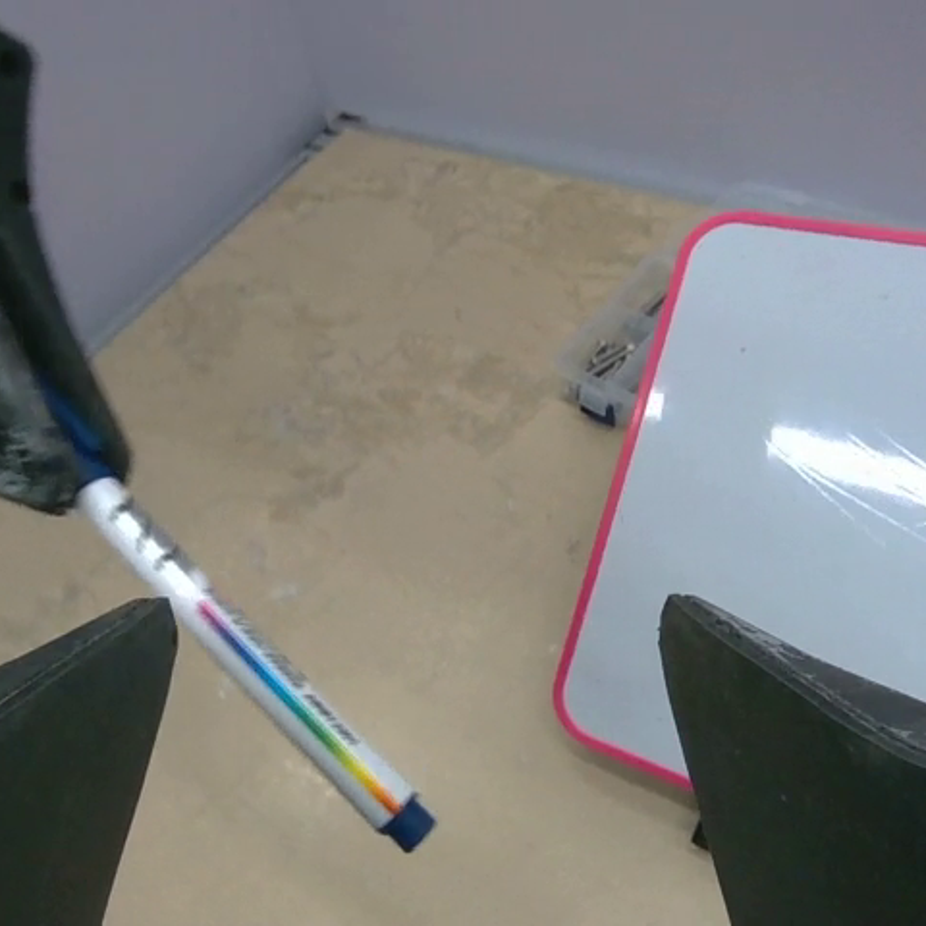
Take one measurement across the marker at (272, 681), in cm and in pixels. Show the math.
Actual span ≈ 9.9 cm
Edge pixels: (85, 485), (422, 838)
Apparent span = √((422 − 85)² + (838 − 485)²) = 488 px
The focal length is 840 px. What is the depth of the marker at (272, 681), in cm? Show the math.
Depth = focal length × actual span / apparent span = 840 × 9.9 / 488 = 17.0 cm
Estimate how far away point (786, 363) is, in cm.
39.8
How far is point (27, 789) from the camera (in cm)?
9.1
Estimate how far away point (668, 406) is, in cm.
42.1
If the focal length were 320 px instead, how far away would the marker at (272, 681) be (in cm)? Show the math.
Depth = focal length × actual span / apparent span = 320 × 9.9 / 488 = 6.5 cm
